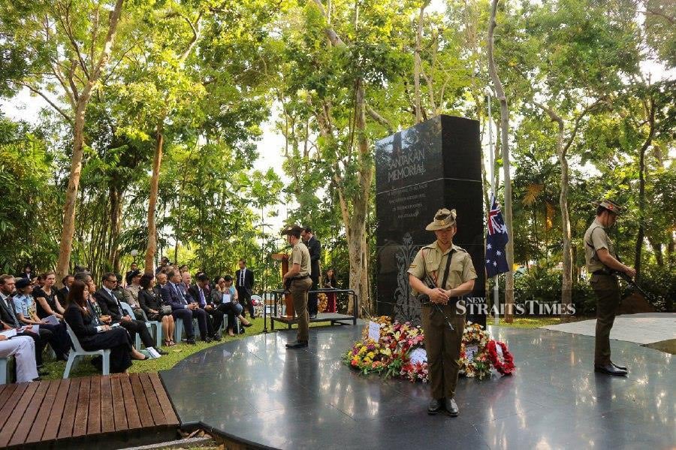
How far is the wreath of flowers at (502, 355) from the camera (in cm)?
523.4
